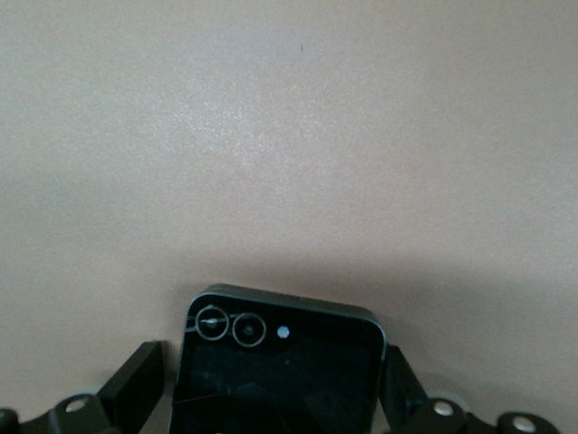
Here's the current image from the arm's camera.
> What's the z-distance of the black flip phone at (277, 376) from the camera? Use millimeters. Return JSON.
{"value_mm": 130}
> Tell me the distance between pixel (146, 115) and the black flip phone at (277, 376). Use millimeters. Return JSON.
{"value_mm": 110}
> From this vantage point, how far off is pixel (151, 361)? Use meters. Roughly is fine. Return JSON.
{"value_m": 0.14}
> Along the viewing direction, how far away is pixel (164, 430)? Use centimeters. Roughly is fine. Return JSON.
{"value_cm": 15}
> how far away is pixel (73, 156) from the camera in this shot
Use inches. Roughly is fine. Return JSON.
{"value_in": 6}
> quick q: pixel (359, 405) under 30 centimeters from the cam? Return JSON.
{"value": true}
